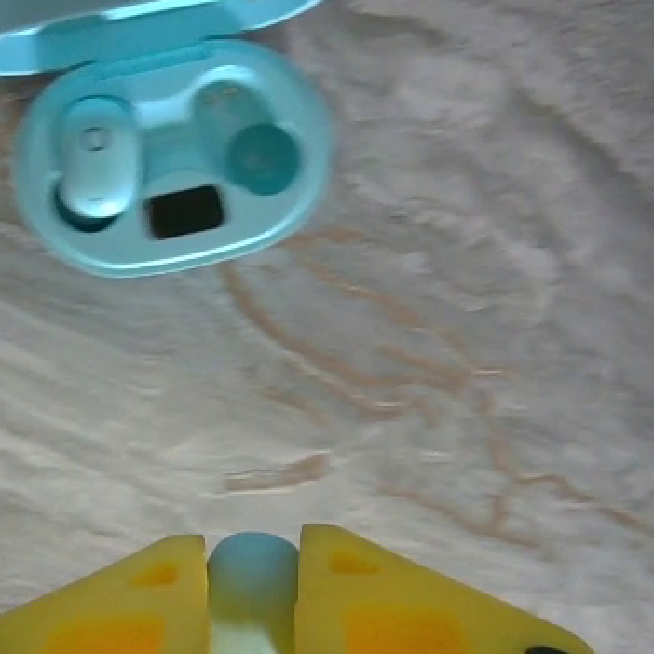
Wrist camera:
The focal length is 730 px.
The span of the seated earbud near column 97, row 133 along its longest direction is 22 mm.
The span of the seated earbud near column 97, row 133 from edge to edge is 15 mm.
